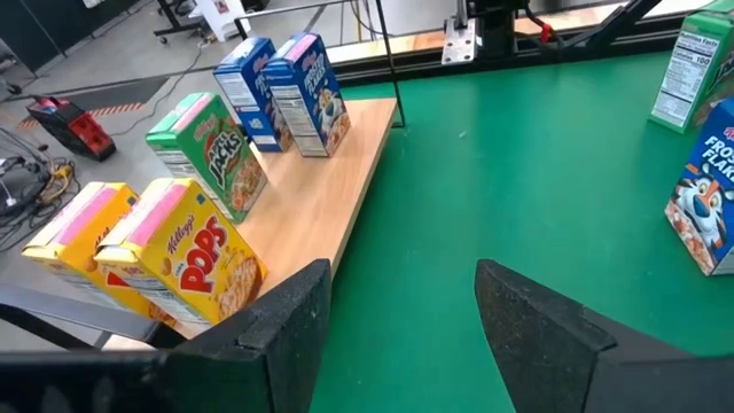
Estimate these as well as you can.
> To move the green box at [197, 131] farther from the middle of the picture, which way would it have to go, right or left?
left
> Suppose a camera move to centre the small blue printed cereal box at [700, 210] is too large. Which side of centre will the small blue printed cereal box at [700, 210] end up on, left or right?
left
